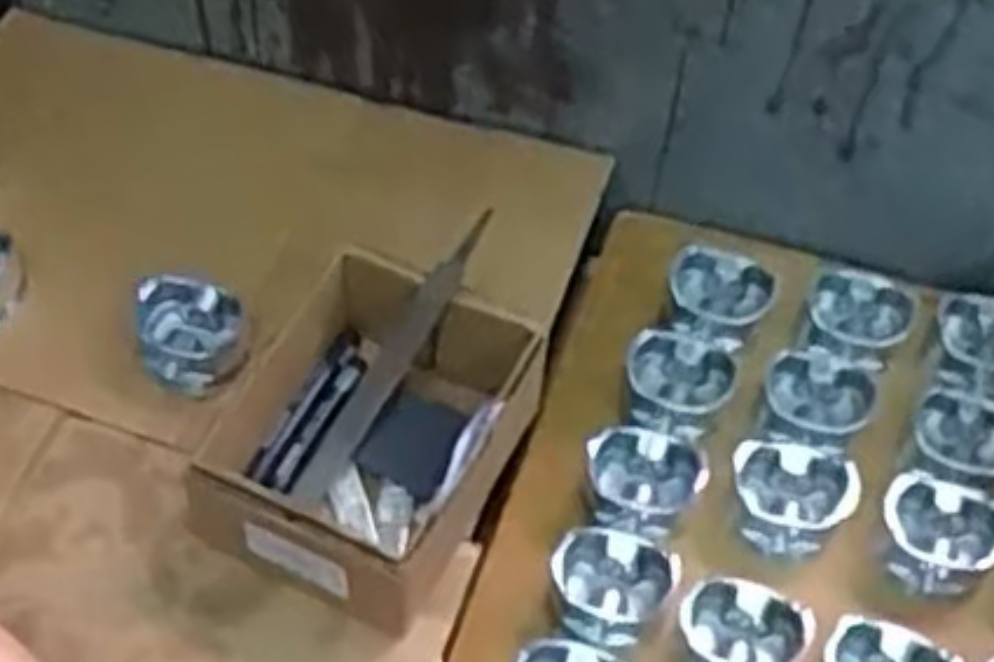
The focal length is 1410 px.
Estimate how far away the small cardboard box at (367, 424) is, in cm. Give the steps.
Edge pixels: (493, 212), (252, 564)
Actual span ≈ 27.4 cm
Span in the image = √((493 - 252)² + (564 - 212)²) = 427 px
Distance = focal length · actual span / span in the image = 1410 · 27.4 / 427 = 90.5 cm
